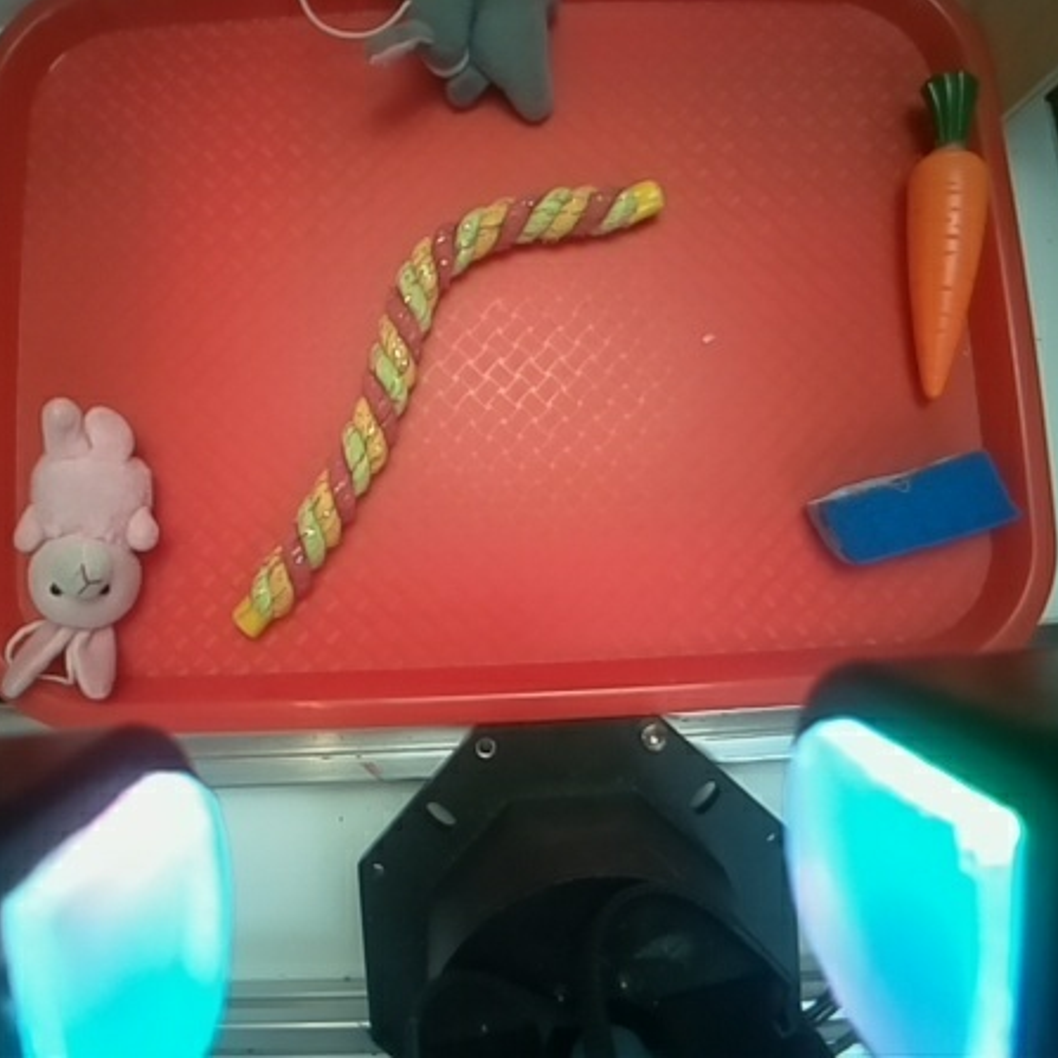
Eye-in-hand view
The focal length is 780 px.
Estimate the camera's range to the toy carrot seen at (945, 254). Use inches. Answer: About 11.1 in.
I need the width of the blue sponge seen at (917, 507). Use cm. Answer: About 2.8 cm.
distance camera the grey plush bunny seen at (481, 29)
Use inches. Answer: About 11.2 in.
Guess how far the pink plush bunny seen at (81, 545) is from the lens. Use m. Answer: About 0.268 m.
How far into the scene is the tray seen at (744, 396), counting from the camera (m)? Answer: About 0.297 m.
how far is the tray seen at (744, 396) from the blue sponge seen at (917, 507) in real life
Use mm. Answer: About 74 mm.
